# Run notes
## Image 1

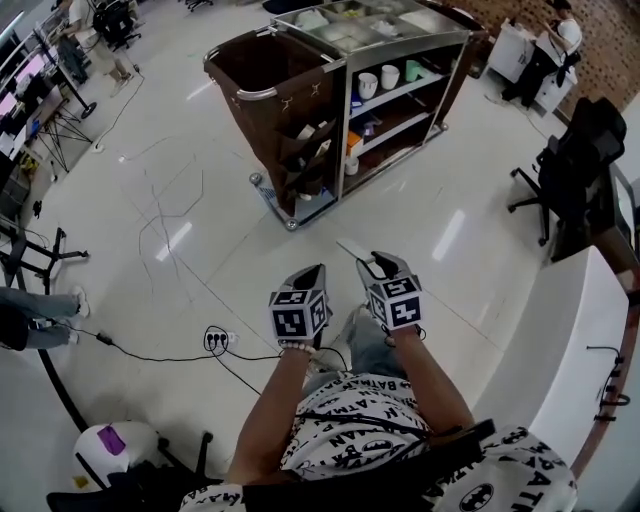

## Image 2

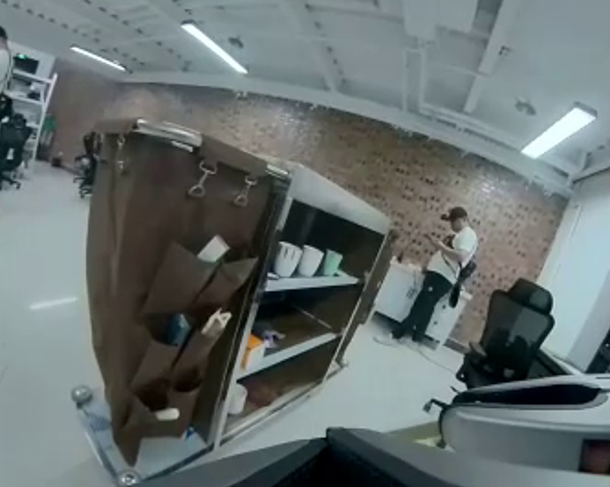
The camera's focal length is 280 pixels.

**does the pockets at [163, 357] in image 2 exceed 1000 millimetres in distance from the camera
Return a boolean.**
False

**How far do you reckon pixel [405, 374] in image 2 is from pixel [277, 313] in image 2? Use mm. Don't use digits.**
One thousand four hundred sixty-two millimetres

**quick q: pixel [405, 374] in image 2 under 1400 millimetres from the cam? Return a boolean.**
False

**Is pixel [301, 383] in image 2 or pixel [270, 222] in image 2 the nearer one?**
Pixel [270, 222] in image 2

